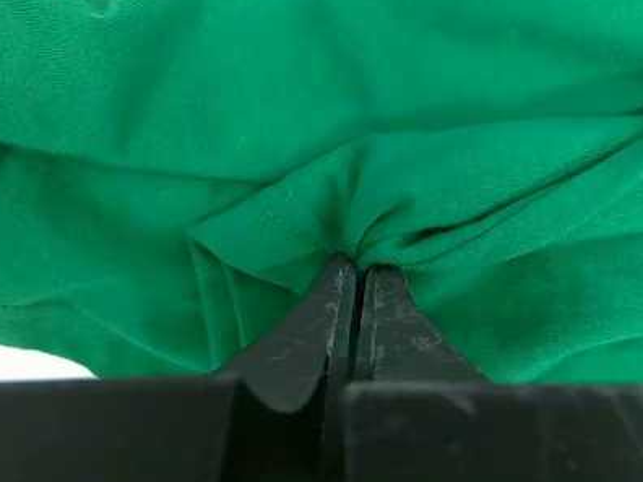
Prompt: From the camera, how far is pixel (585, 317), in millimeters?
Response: 147

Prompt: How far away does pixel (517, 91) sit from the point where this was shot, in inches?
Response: 6

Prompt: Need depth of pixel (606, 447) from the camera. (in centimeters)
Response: 3

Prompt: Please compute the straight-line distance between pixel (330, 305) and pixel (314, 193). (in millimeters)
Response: 47

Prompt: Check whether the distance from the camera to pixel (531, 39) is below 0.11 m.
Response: no

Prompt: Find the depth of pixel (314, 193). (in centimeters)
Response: 15

